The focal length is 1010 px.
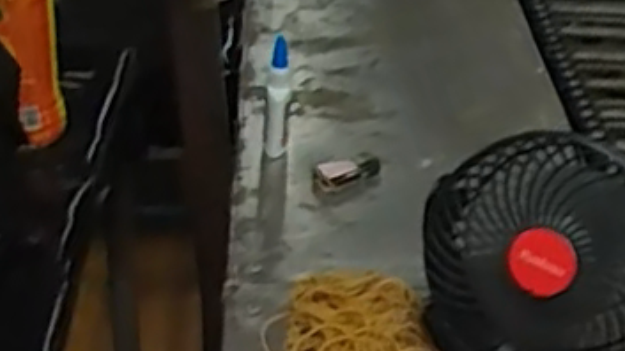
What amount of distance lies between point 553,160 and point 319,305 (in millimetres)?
189

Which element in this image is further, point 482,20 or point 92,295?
point 92,295

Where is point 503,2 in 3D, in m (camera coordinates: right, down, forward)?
(0.195, -0.176, 1.038)

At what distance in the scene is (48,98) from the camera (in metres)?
0.854

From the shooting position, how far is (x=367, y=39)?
3.312 feet

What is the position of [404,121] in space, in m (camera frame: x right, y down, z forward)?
(0.084, -0.050, 0.932)

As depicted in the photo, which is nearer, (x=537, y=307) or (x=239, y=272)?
(x=537, y=307)

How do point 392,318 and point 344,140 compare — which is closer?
point 392,318

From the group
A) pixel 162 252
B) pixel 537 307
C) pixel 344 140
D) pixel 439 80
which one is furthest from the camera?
pixel 162 252

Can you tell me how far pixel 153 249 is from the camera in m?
1.655

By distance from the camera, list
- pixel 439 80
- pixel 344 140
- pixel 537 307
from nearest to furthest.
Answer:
pixel 537 307
pixel 344 140
pixel 439 80

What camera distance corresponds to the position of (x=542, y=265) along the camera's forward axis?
568mm

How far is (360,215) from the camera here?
81.2cm

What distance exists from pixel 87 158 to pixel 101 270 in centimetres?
80.4

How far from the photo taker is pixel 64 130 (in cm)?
86.8

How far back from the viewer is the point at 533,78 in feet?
3.184

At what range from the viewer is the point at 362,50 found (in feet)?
3.230

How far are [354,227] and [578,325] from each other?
22.5cm

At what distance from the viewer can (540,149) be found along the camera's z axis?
59.7 centimetres

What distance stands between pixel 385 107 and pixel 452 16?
18.4 cm

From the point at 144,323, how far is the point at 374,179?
3.123 ft

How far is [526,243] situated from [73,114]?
0.457 m

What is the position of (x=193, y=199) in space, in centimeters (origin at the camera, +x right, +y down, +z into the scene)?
(-19.1, 3.9, 163.1)
